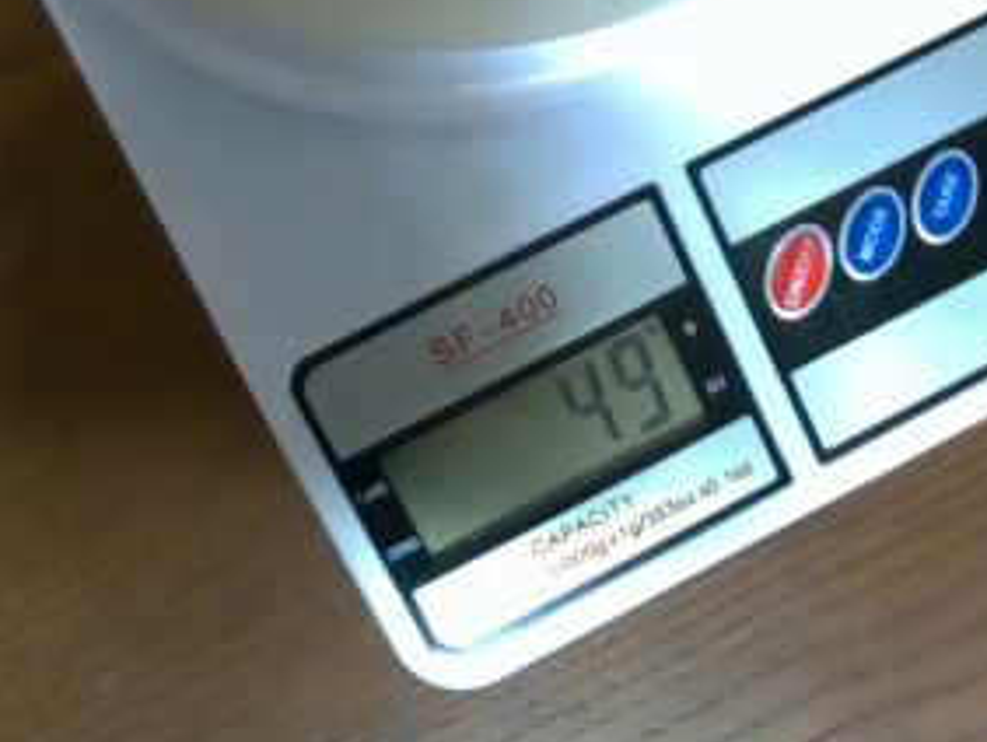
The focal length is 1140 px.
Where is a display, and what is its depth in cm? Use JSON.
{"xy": [603, 407], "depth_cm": 18.9}
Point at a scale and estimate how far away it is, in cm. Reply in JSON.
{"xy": [635, 271], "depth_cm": 18.6}
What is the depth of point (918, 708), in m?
0.216
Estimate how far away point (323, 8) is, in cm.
10.4
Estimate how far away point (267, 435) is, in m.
0.201
